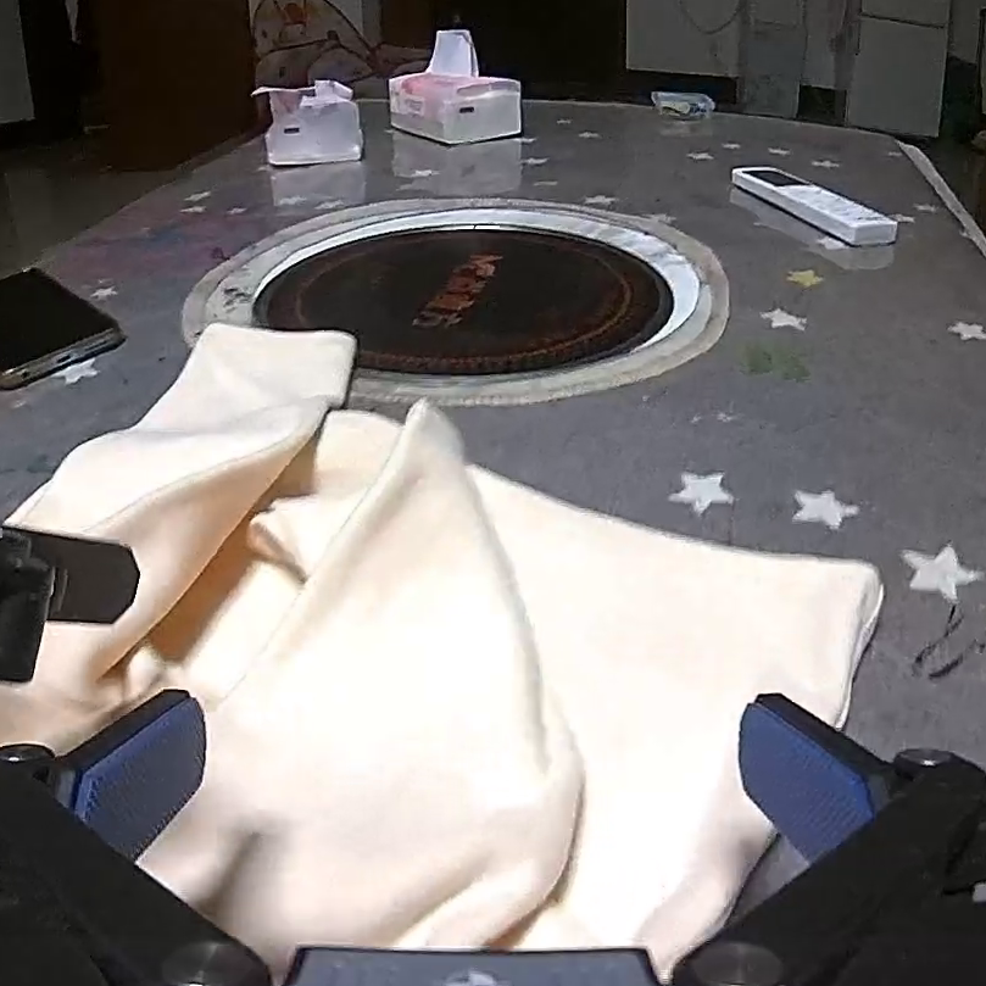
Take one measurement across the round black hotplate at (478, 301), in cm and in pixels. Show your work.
Physical size ≈ 23.7 cm
Edge pixels: (256, 301), (670, 301)
Size in the image = 670 − 256 = 414 px
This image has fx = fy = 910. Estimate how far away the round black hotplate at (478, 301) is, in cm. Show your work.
Depth = focal length × physical size ÷ size in the image = 910 × 23.7 ÷ 414 = 52.1 cm
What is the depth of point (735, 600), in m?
0.26
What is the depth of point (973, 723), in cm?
22.9
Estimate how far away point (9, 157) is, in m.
4.18
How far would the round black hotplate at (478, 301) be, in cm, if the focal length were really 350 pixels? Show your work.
Depth = focal length × physical size ÷ size in the image = 350 × 23.7 ÷ 414 = 20.0 cm
